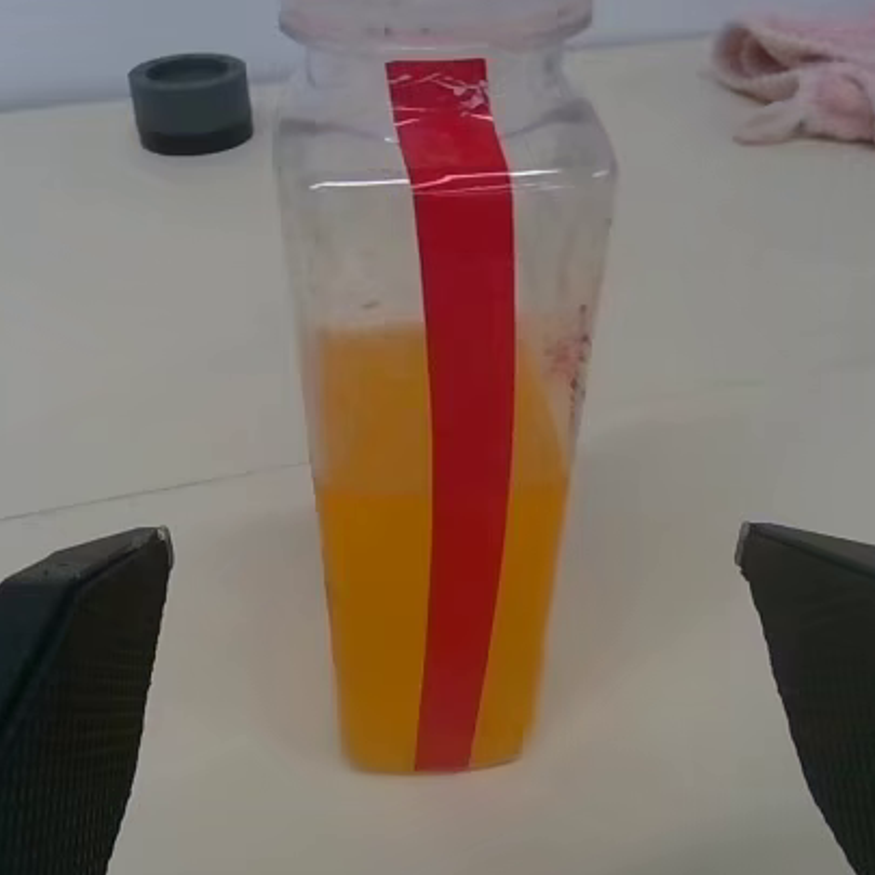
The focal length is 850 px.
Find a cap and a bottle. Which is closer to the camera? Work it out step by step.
Cap: pixel (191, 98), depth: about 41.8 cm
Bottle: pixel (443, 165), depth: about 10.7 cm
Comparison: 10.7 < 41.8
Closer to the camera: bottle
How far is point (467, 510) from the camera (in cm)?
13.3
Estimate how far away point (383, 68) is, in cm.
11.4
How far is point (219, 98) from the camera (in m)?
0.420
